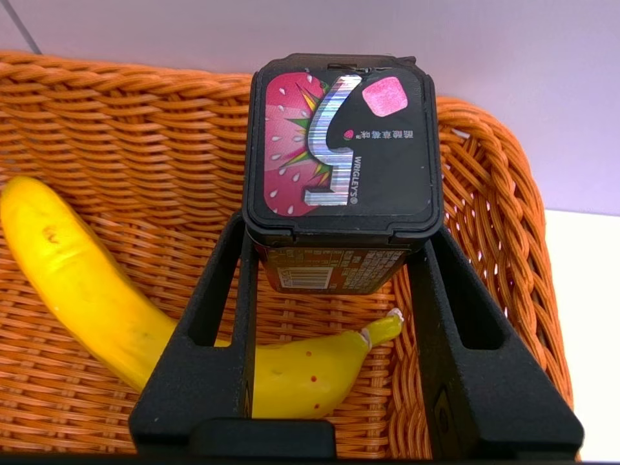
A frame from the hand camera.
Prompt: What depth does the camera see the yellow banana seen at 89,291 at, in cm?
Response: Approx. 17 cm.

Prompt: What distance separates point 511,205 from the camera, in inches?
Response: Approx. 6 in.

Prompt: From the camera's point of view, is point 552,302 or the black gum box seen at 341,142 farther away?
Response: Point 552,302.

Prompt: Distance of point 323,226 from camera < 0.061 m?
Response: Nope.

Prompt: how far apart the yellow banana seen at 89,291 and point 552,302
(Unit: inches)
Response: Approx. 7 in.

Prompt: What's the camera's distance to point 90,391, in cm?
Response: Approx. 19 cm.

